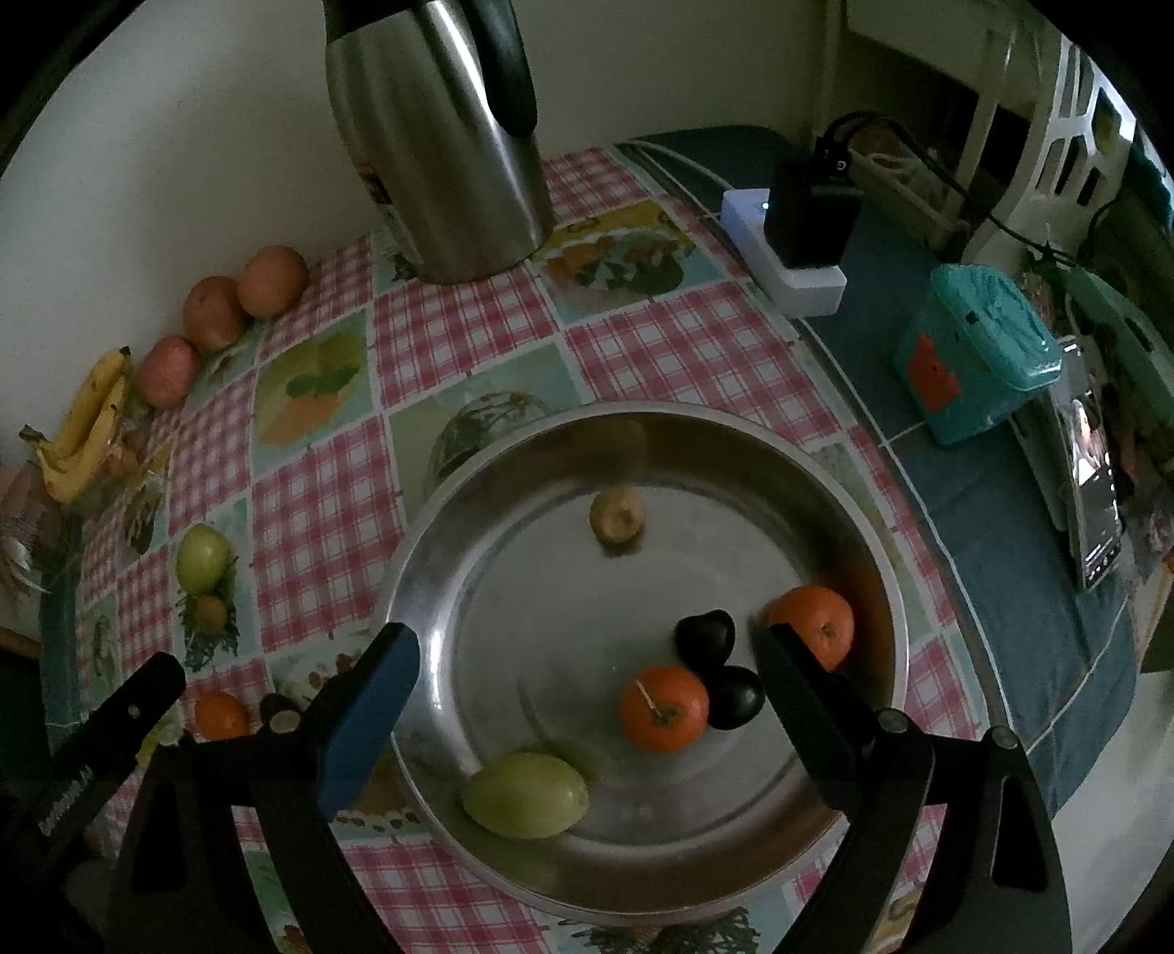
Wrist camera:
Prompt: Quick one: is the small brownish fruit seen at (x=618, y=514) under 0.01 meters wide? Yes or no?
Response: No.

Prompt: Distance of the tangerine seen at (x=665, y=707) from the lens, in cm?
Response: 15.5 centimeters.

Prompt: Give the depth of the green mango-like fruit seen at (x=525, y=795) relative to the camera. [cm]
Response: 14.9 centimeters.

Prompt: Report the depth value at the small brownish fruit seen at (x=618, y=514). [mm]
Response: 198 millimeters.

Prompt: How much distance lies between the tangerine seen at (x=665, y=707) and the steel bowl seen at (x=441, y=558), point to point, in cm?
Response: 12.0 centimeters.

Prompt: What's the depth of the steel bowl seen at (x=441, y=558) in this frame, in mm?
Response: 203 millimeters.

